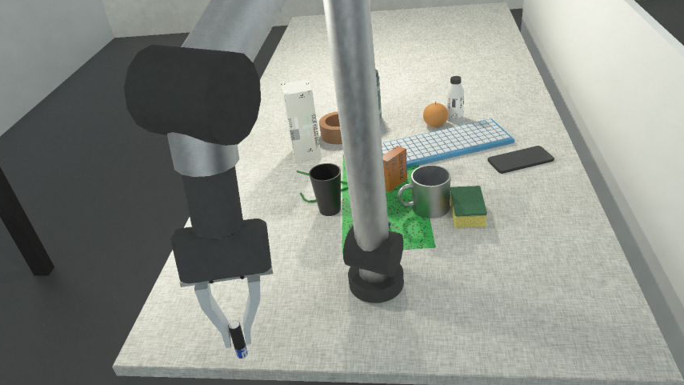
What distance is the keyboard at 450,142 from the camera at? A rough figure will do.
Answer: 149 cm.
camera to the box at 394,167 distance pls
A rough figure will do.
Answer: 134 cm.
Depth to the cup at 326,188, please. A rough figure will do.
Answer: 125 cm.
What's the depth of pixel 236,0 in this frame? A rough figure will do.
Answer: 52 cm.
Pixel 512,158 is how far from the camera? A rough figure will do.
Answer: 142 cm.
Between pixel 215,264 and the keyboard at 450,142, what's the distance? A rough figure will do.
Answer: 102 cm.
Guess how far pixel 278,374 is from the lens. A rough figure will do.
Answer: 97 cm.
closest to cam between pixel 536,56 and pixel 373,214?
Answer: Pixel 373,214.
